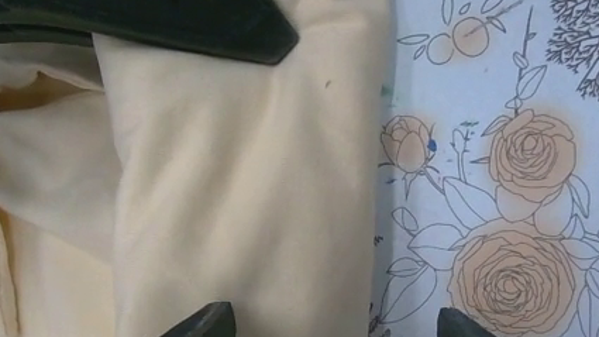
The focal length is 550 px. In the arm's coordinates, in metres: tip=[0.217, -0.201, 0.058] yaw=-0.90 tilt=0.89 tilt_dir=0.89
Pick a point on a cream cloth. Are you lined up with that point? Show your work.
Cream cloth: pixel (134, 184)
Spot straight below the gripper: (349, 310)
Gap right in the image: about -0.059 m
Gap up in the image: about 0.037 m
Image right, in the arm's axes = (cos(yaw), sin(yaw)) = (cos(-0.90), sin(-0.90)) = (0.622, -0.783)
Image up, in the arm's axes = (-sin(yaw), cos(yaw)) = (0.783, 0.622)
Move = gap right * image right + gap up * image up = -0.059 * (0.622, -0.783) + 0.037 * (0.783, 0.622) = (-0.008, 0.069) m
Goal = tip + move = (0.217, -0.201) + (-0.008, 0.069) = (0.209, -0.132) m
Length of the move = sqrt((-0.008)^2 + 0.069^2) = 0.069 m
Lined up (within 0.02 m)? 0.069 >= 0.02, so no
